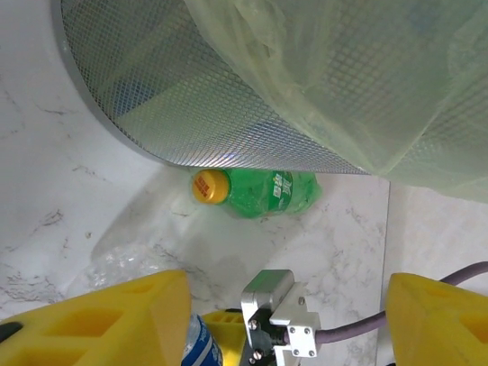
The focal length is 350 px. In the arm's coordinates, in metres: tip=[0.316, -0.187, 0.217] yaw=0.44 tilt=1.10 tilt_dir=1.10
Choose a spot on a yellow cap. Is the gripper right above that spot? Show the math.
Yellow cap: at (211, 186)
Going straight down, the gripper lands at: (3, 238)
Gap right in the picture ≈ 0.129 m
Gap up in the picture ≈ 0.035 m
Picture right, in the arm's axes = (cos(yaw), sin(yaw)) = (cos(0.44), sin(0.44)) = (0.905, 0.426)
Picture up, in the arm's axes = (-sin(yaw), cos(yaw)) = (-0.426, 0.905)
Move = gap right × picture right + gap up × picture up = 0.129 × (0.905, 0.426) + 0.035 × (-0.426, 0.905) = (0.102, 0.087) m
New position = tip + move = (0.316, -0.187) + (0.102, 0.087) = (0.418, -0.100) m
Distance to move = √(0.102² + 0.087²) = 0.134 m
Lined up (within 0.02 m)? 0.134 ≥ 0.02, so no
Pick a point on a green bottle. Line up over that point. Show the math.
Green bottle: at (257, 194)
Going straight down, the gripper lands at: (3, 238)
Gap right in the picture ≈ 0.176 m
Gap up in the picture ≈ 0.030 m
Picture right, in the arm's axes = (cos(yaw), sin(yaw)) = (cos(0.44), sin(0.44)) = (0.905, 0.426)
Picture up, in the arm's axes = (-sin(yaw), cos(yaw)) = (-0.426, 0.905)
Move = gap right × picture right + gap up × picture up = 0.176 × (0.905, 0.426) + 0.030 × (-0.426, 0.905) = (0.147, 0.102) m
New position = tip + move = (0.316, -0.187) + (0.147, 0.102) = (0.463, -0.085) m
Distance to move = √(0.147² + 0.102²) = 0.179 m
Already lined up (within 0.02 m)? 0.179 ≥ 0.02, so no
